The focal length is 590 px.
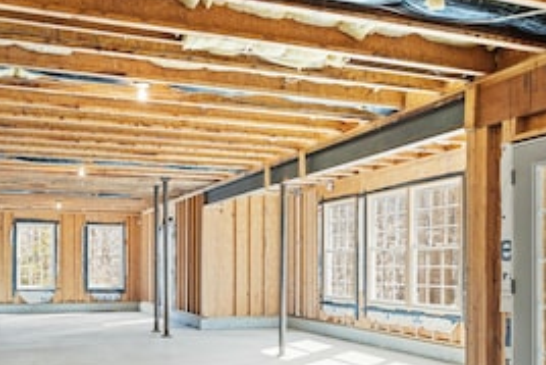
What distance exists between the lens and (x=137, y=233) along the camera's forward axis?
13.6m

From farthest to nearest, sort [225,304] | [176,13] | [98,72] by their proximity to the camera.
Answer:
1. [225,304]
2. [98,72]
3. [176,13]

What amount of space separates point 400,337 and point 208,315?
3.54 meters

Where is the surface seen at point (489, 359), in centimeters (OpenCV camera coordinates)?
(147, 124, 417)

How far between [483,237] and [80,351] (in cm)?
482

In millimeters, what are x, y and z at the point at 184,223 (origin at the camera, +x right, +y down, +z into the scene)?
(-1724, 800, 11150)

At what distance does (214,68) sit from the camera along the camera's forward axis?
160 inches

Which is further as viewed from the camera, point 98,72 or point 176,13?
point 98,72

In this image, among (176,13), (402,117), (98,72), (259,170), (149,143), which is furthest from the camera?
(259,170)

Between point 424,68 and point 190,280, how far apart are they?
290 inches

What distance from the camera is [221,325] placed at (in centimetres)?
980

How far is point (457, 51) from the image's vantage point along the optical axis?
4265mm

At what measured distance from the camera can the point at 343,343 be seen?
8.27 m

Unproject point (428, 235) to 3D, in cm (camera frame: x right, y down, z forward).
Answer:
(189, 70, 762)

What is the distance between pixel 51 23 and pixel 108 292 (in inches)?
421

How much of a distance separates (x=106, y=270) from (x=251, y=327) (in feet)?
15.5

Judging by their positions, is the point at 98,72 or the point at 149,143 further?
the point at 149,143

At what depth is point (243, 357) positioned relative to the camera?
6706 millimetres

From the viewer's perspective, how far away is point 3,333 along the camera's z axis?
8.56m

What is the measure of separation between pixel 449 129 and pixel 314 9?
2.03m

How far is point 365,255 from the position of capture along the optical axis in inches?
335

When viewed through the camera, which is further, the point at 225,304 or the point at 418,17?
the point at 225,304

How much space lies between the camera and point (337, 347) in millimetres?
7797
